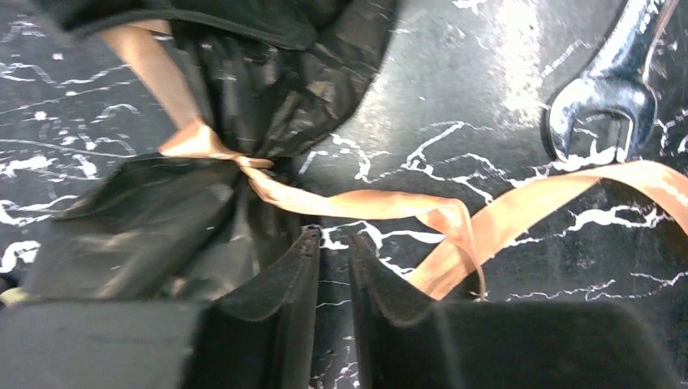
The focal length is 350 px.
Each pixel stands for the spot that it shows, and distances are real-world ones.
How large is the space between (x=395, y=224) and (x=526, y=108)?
98 millimetres

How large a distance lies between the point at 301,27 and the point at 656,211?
21.1 cm

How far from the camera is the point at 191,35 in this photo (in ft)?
0.541

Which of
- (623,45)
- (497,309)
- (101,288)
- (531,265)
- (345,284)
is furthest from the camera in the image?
(345,284)

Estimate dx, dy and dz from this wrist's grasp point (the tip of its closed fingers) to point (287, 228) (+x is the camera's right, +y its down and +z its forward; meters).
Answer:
(-0.026, 0.000, 0.050)

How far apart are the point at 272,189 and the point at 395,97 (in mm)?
89

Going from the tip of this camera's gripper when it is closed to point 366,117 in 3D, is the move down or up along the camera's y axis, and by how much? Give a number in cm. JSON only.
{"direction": "up", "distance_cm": 6.6}

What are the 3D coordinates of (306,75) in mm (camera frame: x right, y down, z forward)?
(-18, -69, 197)

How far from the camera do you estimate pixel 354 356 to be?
243 mm

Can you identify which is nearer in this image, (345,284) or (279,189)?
(279,189)

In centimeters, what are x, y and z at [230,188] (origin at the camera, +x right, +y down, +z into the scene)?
(-5.3, -0.5, 17.3)

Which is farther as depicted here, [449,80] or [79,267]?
[449,80]

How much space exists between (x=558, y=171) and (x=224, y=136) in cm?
18.2

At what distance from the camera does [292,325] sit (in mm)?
89

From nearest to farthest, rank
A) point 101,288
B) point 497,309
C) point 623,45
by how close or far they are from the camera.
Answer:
point 497,309, point 101,288, point 623,45

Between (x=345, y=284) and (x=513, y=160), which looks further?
(x=345, y=284)

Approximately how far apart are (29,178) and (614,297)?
1.389 ft

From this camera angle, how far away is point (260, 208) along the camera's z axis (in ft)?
0.617

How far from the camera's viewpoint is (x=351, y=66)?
200mm

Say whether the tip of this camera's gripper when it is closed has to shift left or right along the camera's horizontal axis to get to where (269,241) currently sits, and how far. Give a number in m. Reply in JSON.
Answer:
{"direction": "left", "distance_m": 0.033}

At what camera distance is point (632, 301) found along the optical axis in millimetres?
196

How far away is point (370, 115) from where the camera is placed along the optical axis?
0.209 metres

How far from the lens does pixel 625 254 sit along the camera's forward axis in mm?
192

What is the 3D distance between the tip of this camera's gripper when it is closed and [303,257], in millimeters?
37

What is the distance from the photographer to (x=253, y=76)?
179 mm

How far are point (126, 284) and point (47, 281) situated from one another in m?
0.033

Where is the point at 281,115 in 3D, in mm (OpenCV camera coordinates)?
(-31, -45, 193)
